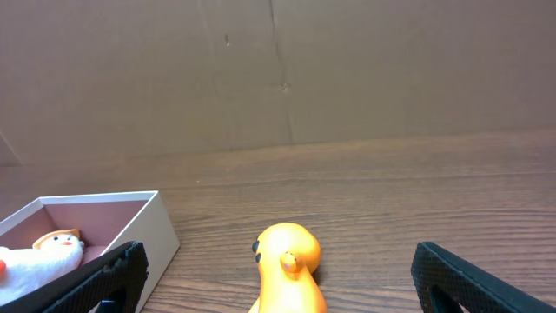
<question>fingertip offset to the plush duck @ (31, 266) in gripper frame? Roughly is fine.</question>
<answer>left by 0.27 meters, down by 0.17 meters and forward by 0.16 meters</answer>
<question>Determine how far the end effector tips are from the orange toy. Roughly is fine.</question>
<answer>0.19 meters</answer>
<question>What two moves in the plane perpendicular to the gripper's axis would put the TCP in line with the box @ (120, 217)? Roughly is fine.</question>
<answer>left by 0.22 meters and down by 0.17 meters</answer>
